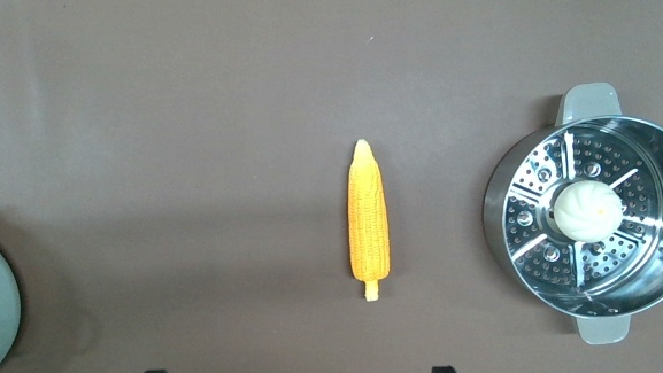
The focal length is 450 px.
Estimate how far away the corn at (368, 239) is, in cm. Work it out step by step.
Real size ≈ 20.5 cm
Edge pixels: (362, 140), (373, 300)
Apparent size = sqrt((373 - 362)^2 + (300 - 140)^2) = 160 px
Distance = focal length * real size / apparent size = 450 * 20.5 / 160 = 57.7 cm
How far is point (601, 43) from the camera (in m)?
0.554
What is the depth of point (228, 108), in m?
0.585
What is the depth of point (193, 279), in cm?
61.4
